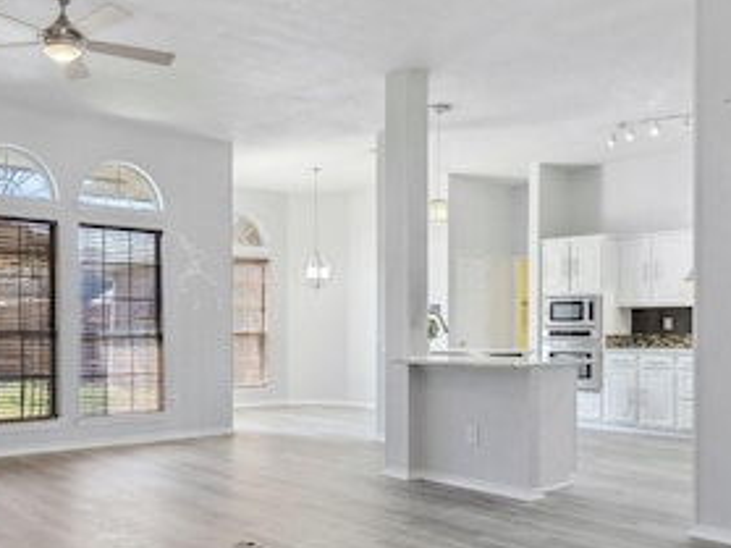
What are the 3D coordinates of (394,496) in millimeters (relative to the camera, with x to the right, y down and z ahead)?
(180, 1587, 5640)

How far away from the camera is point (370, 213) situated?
12.1 metres

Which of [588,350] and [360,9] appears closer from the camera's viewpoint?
[360,9]

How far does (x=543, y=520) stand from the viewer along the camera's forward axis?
16.5 feet

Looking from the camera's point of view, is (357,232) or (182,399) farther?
(357,232)

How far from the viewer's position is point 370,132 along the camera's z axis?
8.78 m

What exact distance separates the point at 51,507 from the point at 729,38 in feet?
16.3

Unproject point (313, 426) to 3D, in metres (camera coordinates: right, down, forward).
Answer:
(-0.67, 1.86, 9.62)

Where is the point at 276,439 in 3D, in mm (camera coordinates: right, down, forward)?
(-984, 1783, 8419)

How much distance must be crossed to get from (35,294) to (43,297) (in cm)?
9

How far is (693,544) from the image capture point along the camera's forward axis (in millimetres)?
4581

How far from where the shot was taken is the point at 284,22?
217 inches

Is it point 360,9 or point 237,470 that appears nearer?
point 360,9

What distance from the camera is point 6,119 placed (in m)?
7.17

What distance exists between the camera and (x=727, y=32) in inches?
191

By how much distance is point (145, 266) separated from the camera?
8.34 metres

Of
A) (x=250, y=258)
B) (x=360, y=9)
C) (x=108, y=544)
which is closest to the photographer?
(x=108, y=544)

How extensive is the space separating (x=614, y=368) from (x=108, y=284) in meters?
5.85

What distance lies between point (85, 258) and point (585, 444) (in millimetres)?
5398

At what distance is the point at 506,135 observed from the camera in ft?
29.0

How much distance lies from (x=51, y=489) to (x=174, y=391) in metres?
2.88

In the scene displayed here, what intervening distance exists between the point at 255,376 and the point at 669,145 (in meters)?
6.29

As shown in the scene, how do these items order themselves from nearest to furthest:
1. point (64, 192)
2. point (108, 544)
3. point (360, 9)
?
point (108, 544) < point (360, 9) < point (64, 192)
